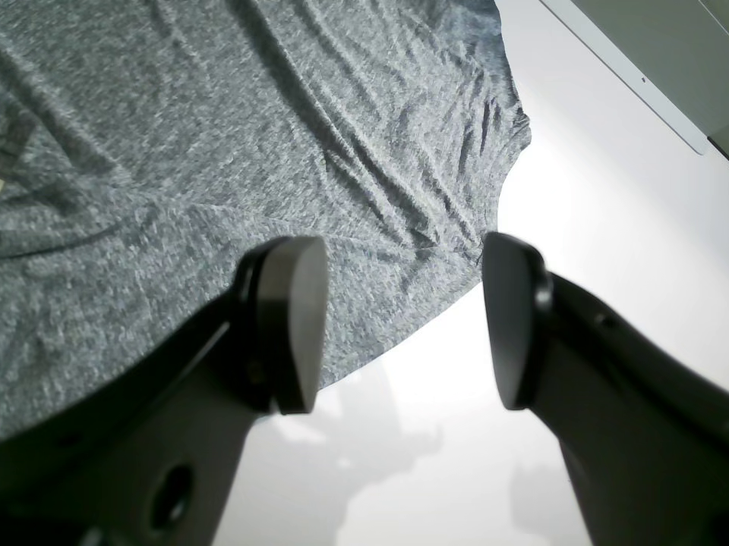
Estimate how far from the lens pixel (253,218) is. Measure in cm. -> 26.8 cm
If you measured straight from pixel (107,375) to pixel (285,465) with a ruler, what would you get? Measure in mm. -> 99 mm
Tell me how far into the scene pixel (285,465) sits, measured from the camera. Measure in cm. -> 22.7 cm
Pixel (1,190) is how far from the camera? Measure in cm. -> 21.8 cm
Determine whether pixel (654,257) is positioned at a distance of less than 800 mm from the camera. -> yes
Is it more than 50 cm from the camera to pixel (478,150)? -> no
